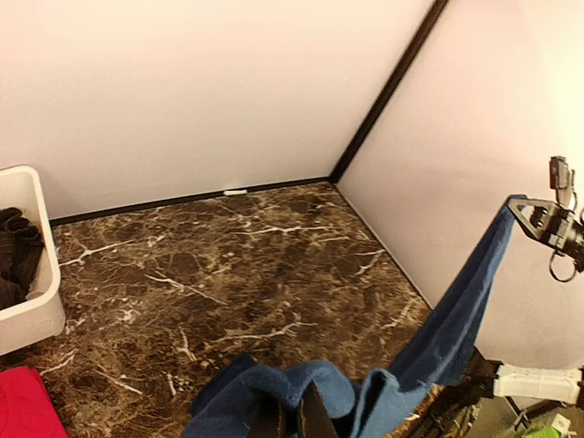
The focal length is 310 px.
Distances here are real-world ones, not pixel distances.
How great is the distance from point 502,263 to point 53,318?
3.199 feet

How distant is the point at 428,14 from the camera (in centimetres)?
66.9

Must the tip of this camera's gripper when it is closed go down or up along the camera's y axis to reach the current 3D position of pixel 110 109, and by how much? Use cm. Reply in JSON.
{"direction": "up", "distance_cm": 25.2}

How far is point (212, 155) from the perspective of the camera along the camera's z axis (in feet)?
2.325

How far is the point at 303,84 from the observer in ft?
2.250

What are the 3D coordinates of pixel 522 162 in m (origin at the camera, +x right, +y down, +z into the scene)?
(0.568, -0.137, 0.587)

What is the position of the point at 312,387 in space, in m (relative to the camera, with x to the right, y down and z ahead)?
(0.008, 0.047, 0.079)

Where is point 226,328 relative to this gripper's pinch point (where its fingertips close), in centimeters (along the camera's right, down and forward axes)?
(-10.9, 14.9, 46.4)

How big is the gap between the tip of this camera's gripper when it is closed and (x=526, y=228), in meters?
0.472

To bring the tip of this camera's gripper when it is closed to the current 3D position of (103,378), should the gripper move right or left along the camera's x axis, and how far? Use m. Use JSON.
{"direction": "left", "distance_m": 0.294}

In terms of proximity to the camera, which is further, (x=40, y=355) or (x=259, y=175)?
(x=259, y=175)

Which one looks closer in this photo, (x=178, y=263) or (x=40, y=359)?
(x=40, y=359)

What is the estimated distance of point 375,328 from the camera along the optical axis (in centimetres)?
68.2

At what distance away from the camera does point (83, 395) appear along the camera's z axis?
370 millimetres

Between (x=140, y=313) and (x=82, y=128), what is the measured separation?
0.351 meters

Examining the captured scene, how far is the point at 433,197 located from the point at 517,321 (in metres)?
0.429

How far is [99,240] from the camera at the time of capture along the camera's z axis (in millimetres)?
566

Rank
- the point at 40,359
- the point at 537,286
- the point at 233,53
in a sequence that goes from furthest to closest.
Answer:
the point at 537,286, the point at 233,53, the point at 40,359

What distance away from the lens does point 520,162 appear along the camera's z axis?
59.1 centimetres

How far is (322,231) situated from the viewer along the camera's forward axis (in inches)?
33.21

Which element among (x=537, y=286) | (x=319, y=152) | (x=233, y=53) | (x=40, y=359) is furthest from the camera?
(x=319, y=152)

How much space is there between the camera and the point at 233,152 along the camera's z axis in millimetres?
744

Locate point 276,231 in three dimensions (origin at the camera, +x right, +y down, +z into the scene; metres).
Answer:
(-0.017, 0.027, 0.778)

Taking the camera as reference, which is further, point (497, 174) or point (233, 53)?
point (497, 174)

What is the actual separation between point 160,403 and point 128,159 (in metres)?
0.466

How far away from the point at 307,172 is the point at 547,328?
2.803 ft

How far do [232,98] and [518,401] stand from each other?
1.132 metres
